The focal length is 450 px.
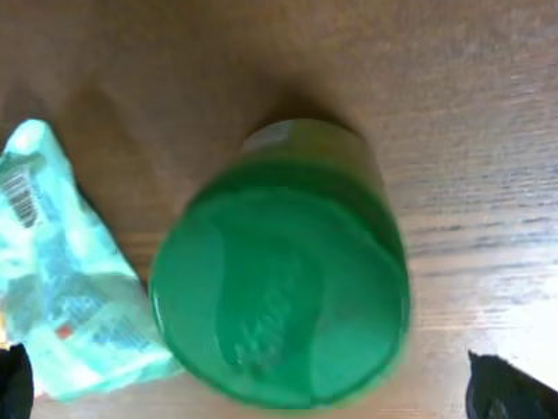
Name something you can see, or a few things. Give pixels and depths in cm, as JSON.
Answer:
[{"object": "green lid", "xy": [279, 305], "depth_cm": 10.5}]

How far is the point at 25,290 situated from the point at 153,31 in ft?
0.402

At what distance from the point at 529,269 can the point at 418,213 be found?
0.050 metres

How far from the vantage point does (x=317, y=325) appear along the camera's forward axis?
0.105 metres

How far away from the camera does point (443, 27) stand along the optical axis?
16.1 cm

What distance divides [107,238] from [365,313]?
0.456ft

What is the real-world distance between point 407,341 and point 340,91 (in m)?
0.116

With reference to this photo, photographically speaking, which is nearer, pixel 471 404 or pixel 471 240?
pixel 471 404

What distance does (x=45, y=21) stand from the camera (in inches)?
7.00

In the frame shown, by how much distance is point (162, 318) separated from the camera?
4.57 inches

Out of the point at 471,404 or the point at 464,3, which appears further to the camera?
the point at 464,3

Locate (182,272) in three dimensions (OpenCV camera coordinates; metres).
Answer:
(-0.024, 0.015, 0.110)

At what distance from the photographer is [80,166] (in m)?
0.200

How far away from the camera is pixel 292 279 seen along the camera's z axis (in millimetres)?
103

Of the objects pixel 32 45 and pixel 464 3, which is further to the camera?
pixel 32 45

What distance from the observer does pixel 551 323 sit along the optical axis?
0.196 metres

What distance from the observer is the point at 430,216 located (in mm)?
187

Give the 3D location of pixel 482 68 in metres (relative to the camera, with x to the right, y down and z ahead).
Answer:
(0.071, -0.049, 0.165)
